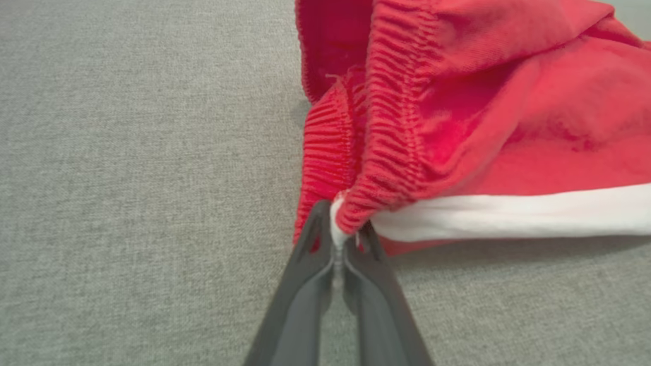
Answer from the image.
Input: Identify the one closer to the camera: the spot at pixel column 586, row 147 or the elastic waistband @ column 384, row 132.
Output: The elastic waistband @ column 384, row 132.
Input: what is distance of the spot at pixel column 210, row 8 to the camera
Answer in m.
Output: 0.262 metres.
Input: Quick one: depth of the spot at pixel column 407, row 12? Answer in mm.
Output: 99 millimetres.
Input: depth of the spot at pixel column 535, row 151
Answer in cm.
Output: 14.5 centimetres.
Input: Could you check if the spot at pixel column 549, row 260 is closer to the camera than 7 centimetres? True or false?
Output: False.
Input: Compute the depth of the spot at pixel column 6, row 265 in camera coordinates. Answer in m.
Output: 0.116 metres.
